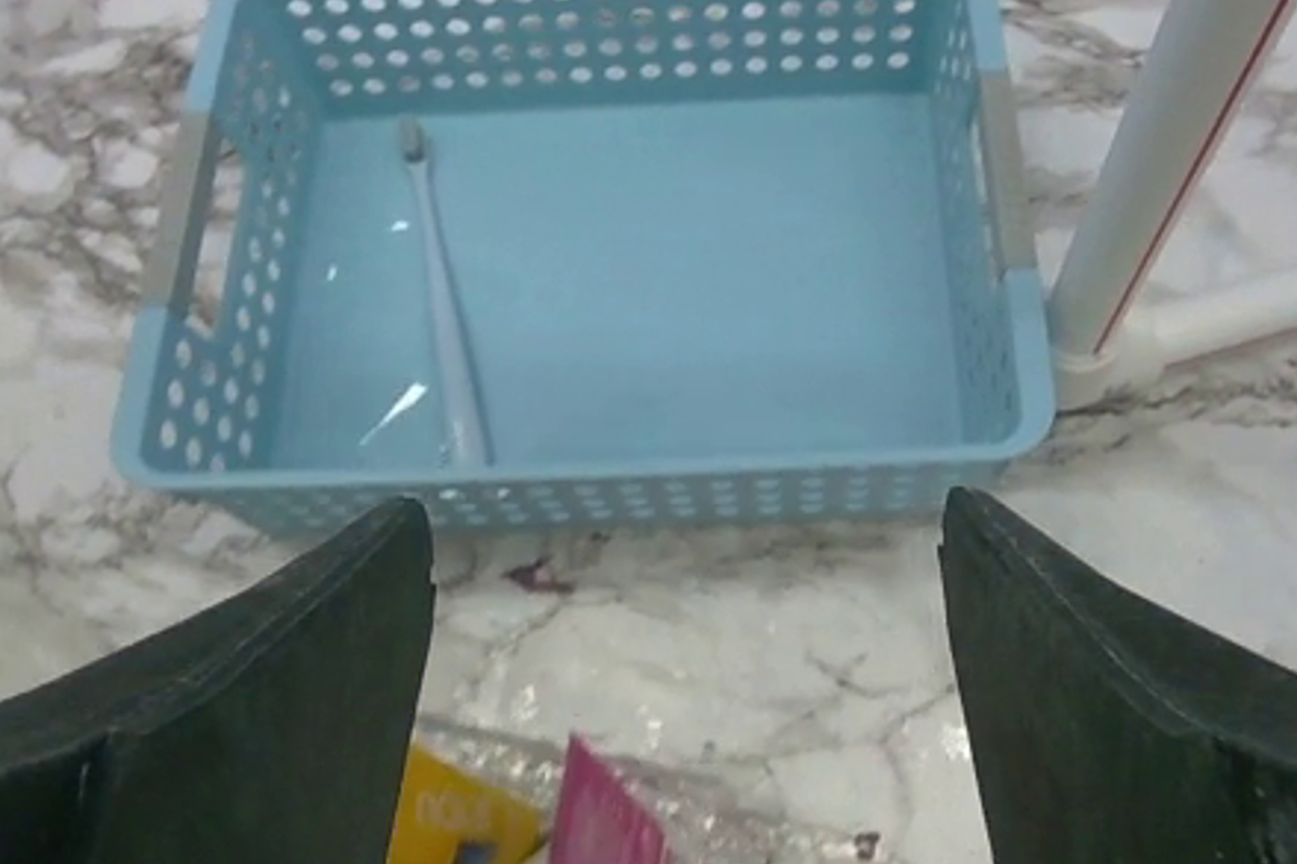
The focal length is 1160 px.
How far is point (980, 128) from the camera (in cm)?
40.4
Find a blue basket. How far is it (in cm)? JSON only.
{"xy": [732, 169], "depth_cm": 49.0}
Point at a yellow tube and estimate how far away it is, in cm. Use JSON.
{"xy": [464, 833], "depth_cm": 29.8}
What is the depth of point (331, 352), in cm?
46.3
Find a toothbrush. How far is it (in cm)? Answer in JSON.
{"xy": [449, 340], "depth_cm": 46.0}
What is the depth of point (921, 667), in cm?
40.2
